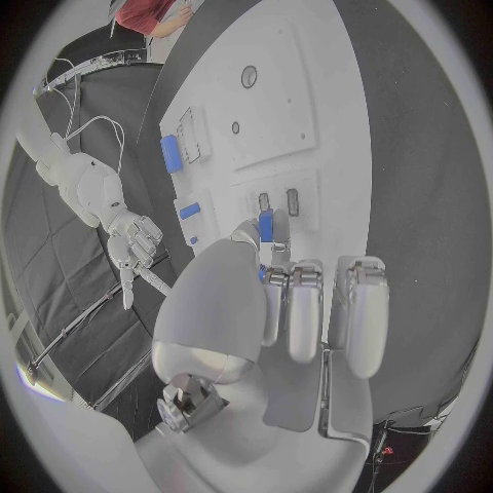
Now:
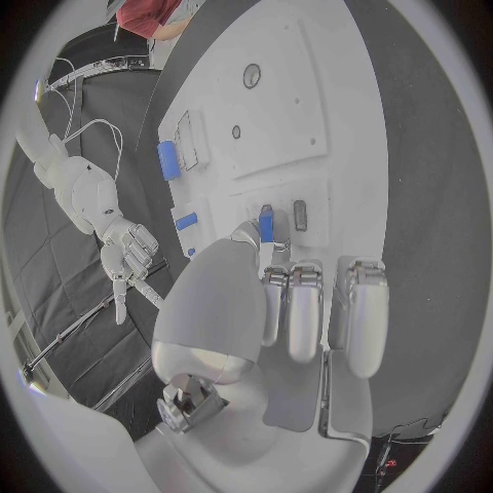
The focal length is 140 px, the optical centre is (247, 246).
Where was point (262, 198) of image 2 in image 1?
[259, 187]
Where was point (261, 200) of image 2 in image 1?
[258, 189]
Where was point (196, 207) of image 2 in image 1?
[198, 198]
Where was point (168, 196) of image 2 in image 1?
[171, 188]
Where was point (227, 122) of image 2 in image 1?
[227, 118]
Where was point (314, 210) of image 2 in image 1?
[305, 197]
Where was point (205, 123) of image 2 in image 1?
[207, 119]
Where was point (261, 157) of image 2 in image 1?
[258, 151]
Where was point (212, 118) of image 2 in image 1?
[212, 115]
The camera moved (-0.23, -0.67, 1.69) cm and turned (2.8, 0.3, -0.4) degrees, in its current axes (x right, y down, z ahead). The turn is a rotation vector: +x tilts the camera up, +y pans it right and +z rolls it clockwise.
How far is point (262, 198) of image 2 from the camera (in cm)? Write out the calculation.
Same point in image 1: (259, 187)
Lens distortion: too large to triangulate
Depth: about 14.4 cm
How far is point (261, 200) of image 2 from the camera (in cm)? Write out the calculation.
Same point in image 1: (258, 189)
Lens distortion: too large to triangulate
Depth: about 14.6 cm
